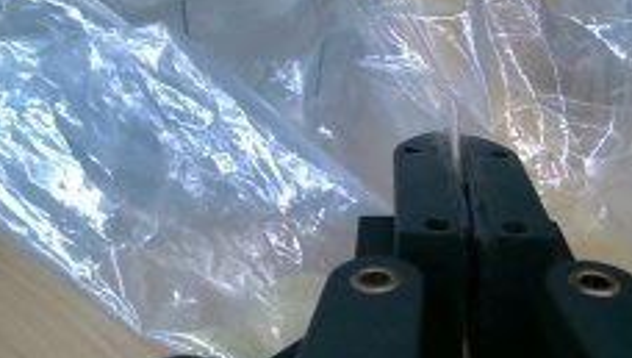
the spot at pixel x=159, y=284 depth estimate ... 150 mm.
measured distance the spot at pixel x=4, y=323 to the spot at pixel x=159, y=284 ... 142 mm.
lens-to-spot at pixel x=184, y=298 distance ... 147 mm.
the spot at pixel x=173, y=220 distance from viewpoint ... 158 mm.
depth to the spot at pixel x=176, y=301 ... 147 mm.
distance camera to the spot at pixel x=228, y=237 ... 153 mm.
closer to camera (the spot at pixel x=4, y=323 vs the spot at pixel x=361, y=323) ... The spot at pixel x=361, y=323.
